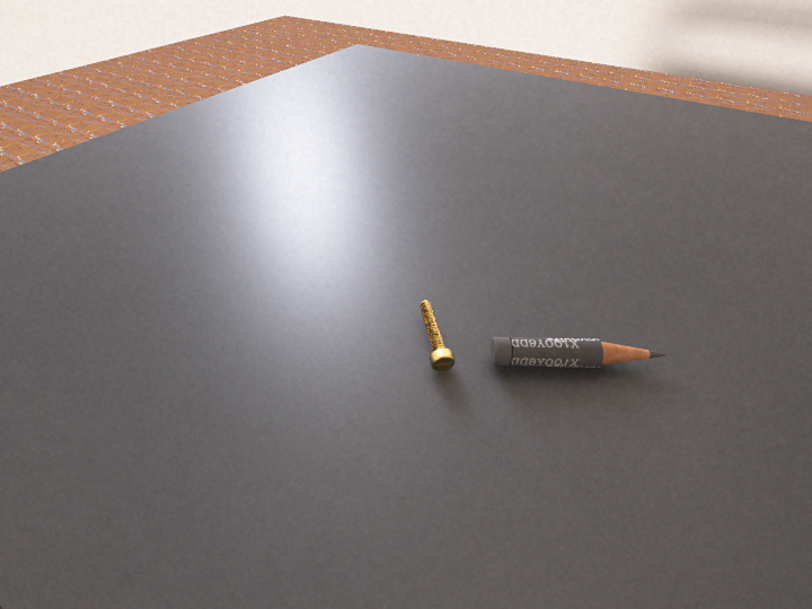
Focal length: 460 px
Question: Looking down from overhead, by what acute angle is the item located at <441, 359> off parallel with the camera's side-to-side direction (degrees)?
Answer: Around 80°.

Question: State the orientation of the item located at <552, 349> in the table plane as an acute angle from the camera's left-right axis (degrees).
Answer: Around 1°.

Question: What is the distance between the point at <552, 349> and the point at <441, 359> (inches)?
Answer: Around 2.7 in.

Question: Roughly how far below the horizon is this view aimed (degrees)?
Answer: Around 42°.

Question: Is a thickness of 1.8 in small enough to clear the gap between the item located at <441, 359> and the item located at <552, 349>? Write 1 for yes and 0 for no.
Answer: 0

